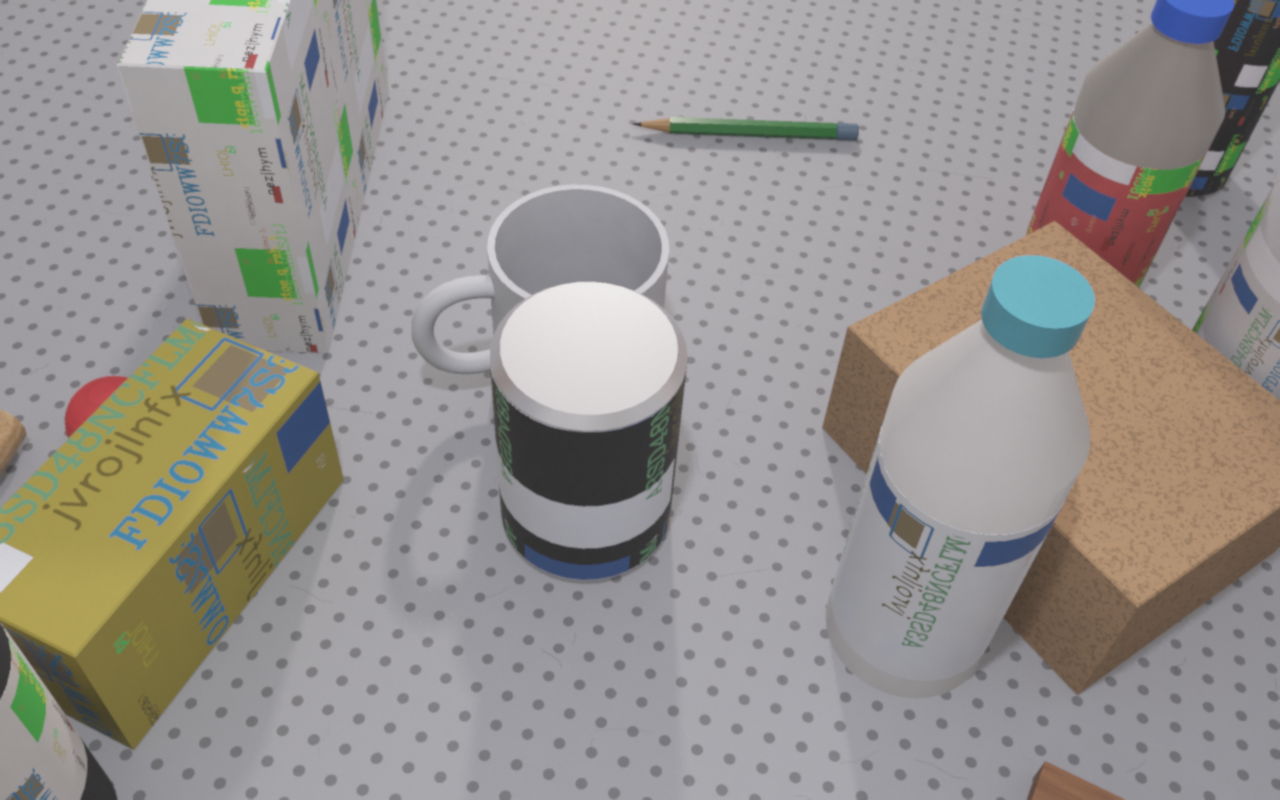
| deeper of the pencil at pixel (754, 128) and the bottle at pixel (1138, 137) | pencil |
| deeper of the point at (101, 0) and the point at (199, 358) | point at (101, 0) |
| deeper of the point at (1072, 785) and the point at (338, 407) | point at (338, 407) |
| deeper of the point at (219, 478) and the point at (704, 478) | point at (704, 478) |
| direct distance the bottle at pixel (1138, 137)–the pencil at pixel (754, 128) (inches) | 9.0 |
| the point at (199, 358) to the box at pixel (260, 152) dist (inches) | 3.4 |
